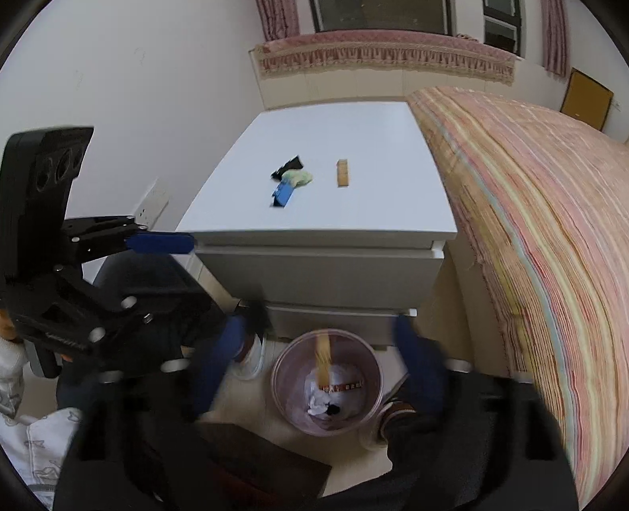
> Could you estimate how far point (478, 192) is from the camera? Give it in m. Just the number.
0.415
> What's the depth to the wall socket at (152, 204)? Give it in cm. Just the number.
64.7
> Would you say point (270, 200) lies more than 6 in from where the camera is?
yes
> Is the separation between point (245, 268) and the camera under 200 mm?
no
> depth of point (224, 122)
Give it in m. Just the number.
1.073
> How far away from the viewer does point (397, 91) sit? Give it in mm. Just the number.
1411
